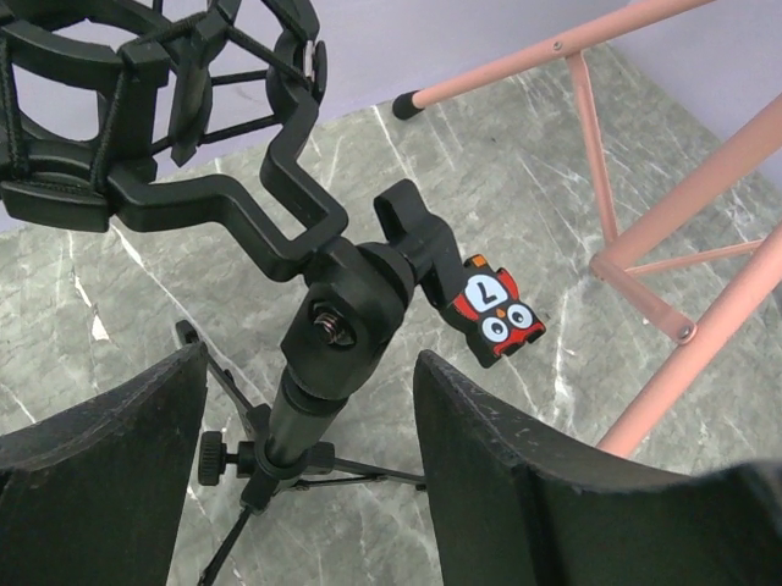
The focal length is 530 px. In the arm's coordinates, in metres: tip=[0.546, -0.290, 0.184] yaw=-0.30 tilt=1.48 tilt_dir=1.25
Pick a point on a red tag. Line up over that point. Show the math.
Red tag: at (493, 311)
Spot straight below the gripper: (261, 493)
Error right in the image ≈ 0.140 m
Error up in the image ≈ 0.117 m
Image right, in the arm's axes = (cos(yaw), sin(yaw)) = (cos(-0.30), sin(-0.30)) = (0.955, -0.296)
Image up, in the arm's axes = (-sin(yaw), cos(yaw)) = (0.296, 0.955)
Move = error right × image right + error up × image up = 0.140 × (0.955, -0.296) + 0.117 × (0.296, 0.955) = (0.168, 0.070) m
New position = tip + move = (0.546, -0.290) + (0.168, 0.070) = (0.714, -0.220) m
Length of the move = √(0.168² + 0.070²) = 0.182 m
Lined up already (within 0.02 m)? 0.182 ≥ 0.02, so no
